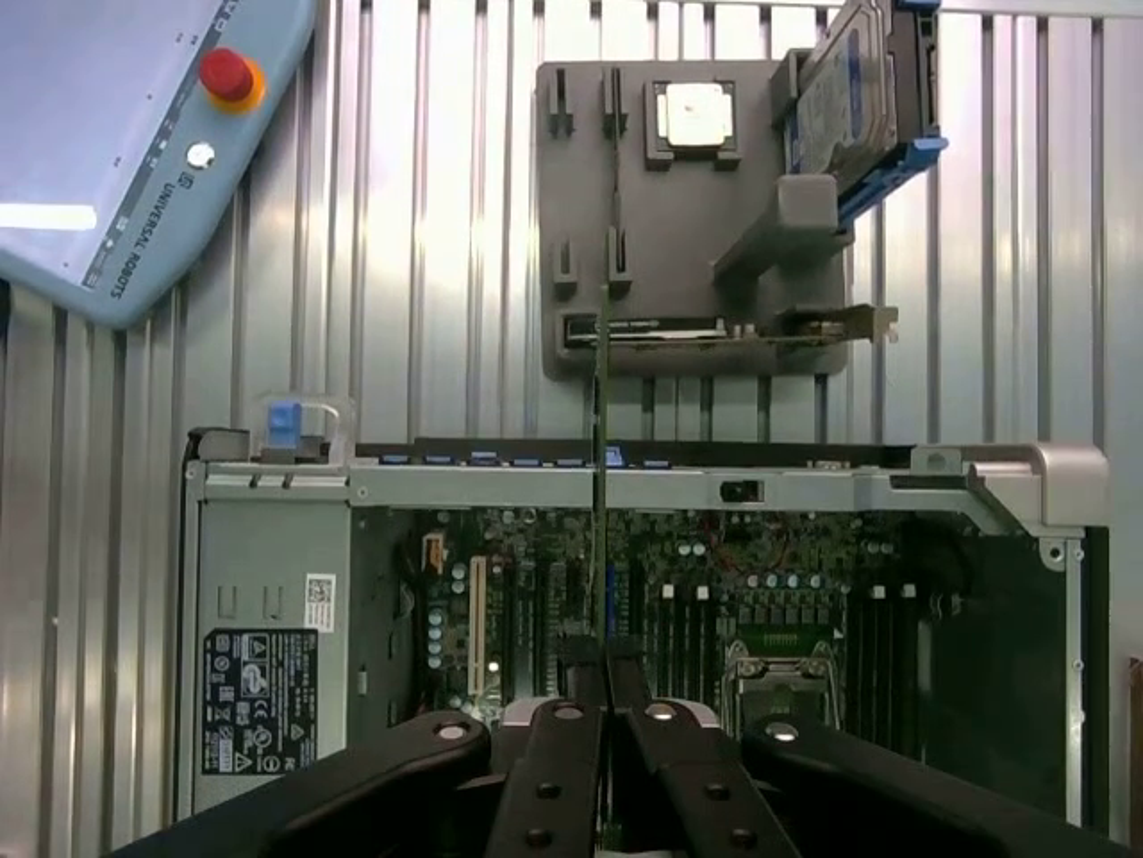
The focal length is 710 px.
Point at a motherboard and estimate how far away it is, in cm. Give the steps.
Location: (759, 615)
Edges: (421, 624), (915, 632)
Size in pixels = √((915 - 421)² + (632 - 624)²) = 494 px
True size ≈ 32.1 cm
Depth = focal length × true size / size in pixels = 710 × 32.1 / 494 = 46.1 cm
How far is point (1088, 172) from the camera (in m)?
0.494
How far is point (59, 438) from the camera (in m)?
0.464
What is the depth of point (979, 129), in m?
0.492
